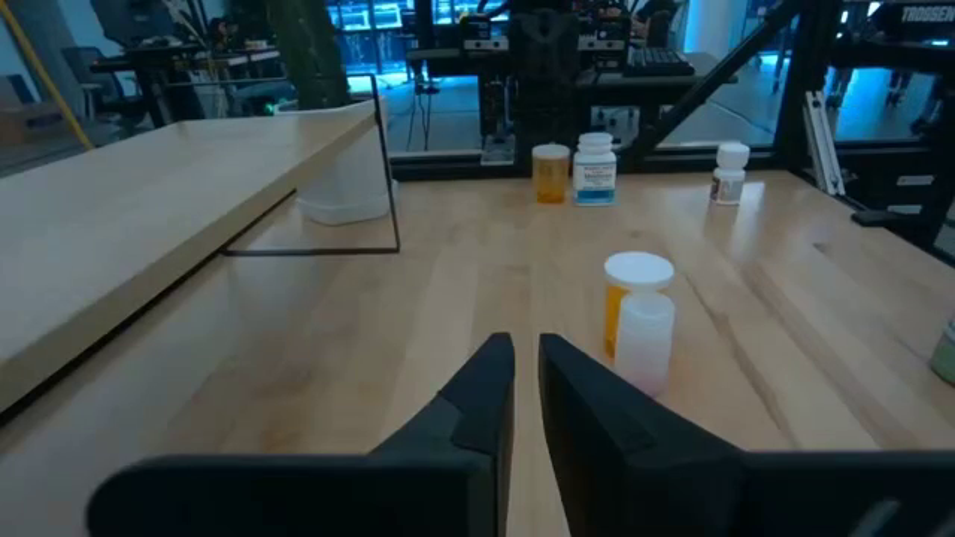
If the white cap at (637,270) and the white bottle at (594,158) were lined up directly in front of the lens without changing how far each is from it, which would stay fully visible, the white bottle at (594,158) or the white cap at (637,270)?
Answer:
the white cap
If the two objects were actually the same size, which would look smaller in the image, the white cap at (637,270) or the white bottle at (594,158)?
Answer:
the white bottle
